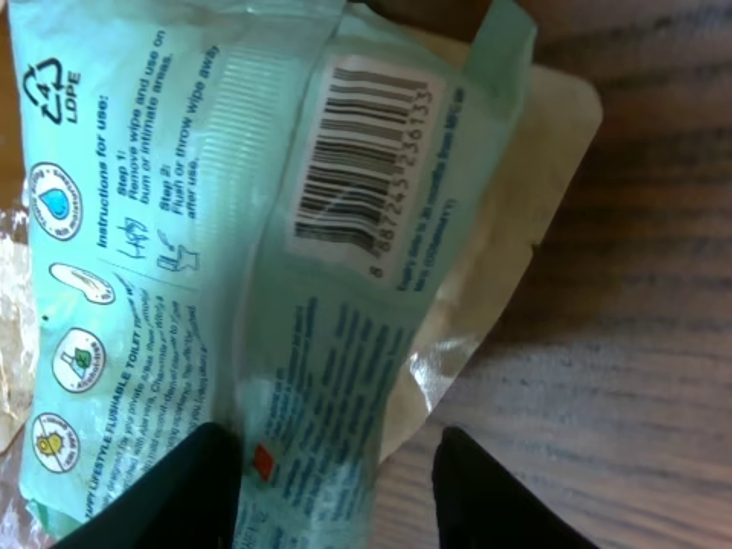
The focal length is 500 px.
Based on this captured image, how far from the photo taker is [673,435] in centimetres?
10.1

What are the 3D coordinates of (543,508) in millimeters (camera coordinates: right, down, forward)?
(23, 30, 66)

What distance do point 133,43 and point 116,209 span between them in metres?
0.025

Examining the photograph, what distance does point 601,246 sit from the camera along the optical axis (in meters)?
0.090

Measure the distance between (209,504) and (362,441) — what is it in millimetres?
28

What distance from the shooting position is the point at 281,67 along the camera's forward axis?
0.066m

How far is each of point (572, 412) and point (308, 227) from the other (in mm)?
71

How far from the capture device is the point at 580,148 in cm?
8.5

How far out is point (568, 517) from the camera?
0.381 ft

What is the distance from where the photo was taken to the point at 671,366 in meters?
0.096

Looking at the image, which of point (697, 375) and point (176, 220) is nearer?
point (176, 220)

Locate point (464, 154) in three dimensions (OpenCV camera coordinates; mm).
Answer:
(13, -16, 67)

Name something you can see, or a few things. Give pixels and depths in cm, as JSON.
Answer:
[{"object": "wipes packet", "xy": [221, 229], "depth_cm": 7.3}]

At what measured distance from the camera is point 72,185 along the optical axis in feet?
0.248

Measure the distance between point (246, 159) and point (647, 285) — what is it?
72mm

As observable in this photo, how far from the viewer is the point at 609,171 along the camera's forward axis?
85 millimetres

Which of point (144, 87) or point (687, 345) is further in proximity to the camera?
point (687, 345)

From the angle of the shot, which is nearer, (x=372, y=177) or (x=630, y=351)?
(x=372, y=177)
